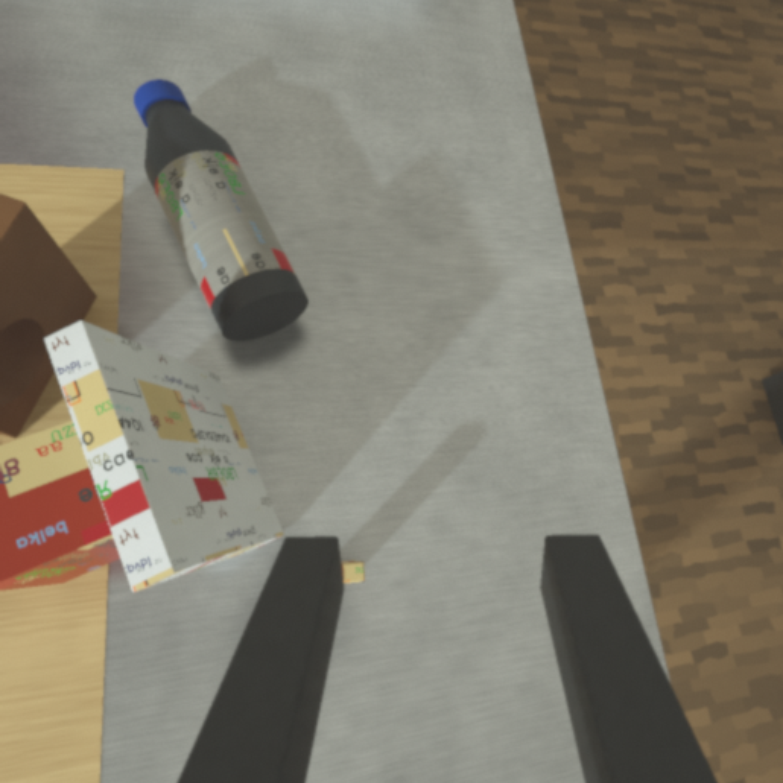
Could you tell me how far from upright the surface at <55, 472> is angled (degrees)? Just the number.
90
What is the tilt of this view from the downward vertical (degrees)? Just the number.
19
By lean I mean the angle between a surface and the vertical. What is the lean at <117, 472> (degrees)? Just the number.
71
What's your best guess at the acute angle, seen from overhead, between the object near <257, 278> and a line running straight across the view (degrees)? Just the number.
62
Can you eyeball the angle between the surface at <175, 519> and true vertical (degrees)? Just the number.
19
